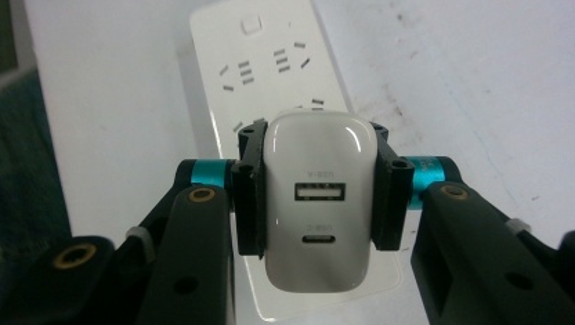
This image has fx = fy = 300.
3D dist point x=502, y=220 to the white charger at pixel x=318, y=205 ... 1.8 inches.
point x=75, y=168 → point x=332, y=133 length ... 9.5 inches.
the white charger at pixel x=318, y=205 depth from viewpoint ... 3.6 inches.
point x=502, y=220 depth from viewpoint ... 2.6 inches.
